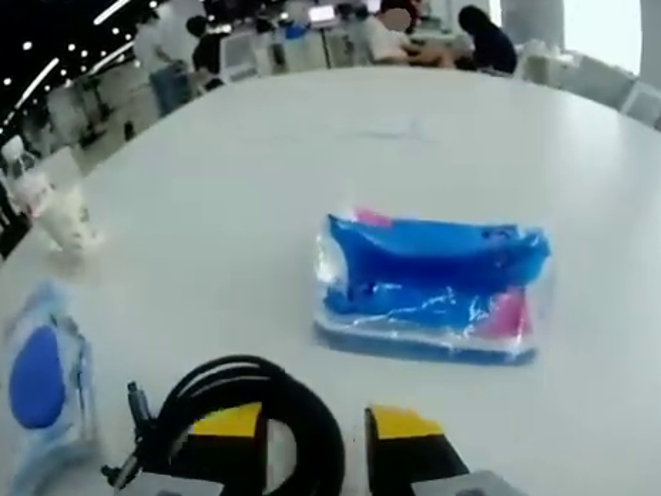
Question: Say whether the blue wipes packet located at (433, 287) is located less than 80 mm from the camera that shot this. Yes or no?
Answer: no

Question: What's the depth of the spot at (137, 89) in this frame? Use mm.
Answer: That's 3313 mm.

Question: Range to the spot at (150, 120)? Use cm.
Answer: I'd say 352.4 cm.

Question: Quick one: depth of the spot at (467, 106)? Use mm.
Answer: It's about 460 mm away.

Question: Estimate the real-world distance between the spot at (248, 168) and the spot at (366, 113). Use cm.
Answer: My estimate is 22.1 cm.

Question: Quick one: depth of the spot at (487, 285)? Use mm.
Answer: It's about 155 mm away.

